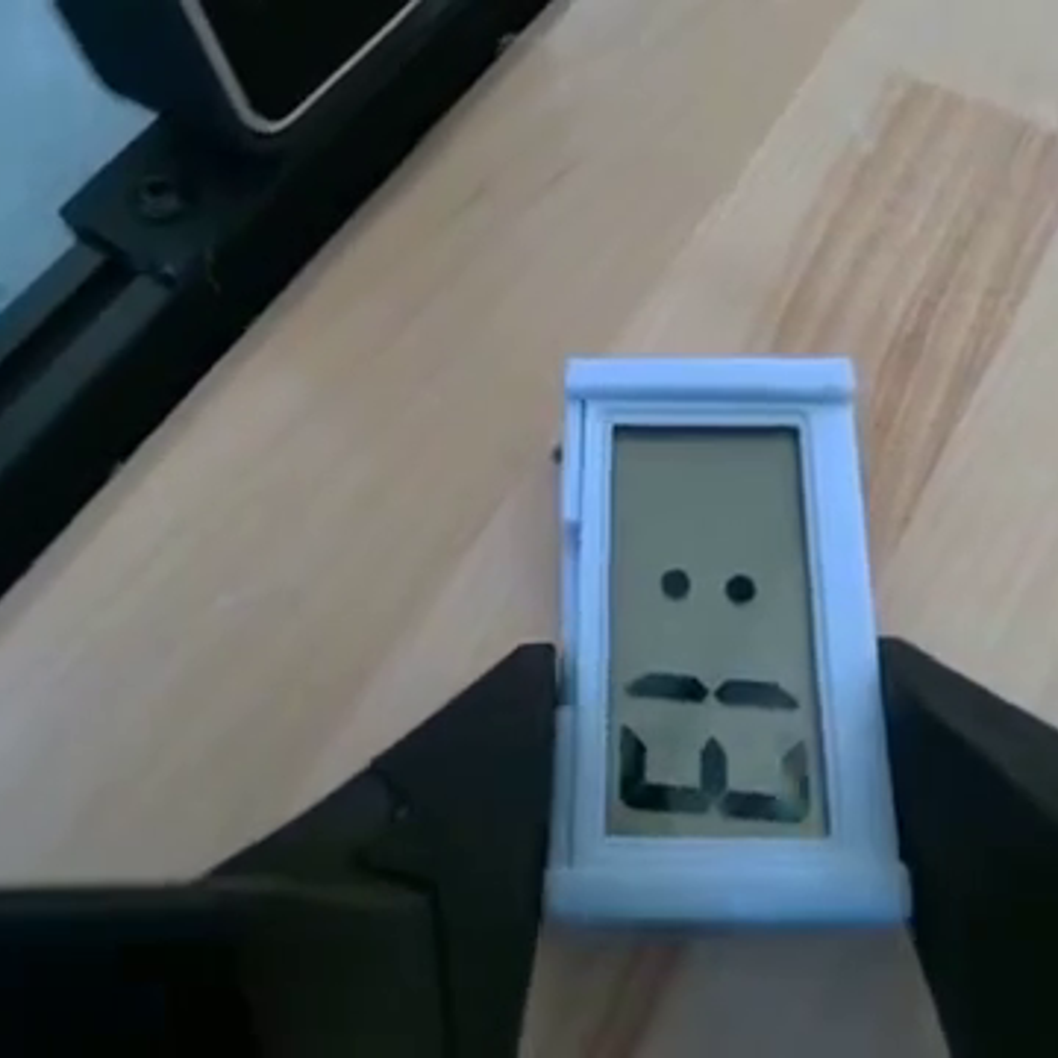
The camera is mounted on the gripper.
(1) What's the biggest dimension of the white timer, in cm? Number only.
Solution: 6.1
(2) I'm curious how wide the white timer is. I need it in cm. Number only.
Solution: 3.2
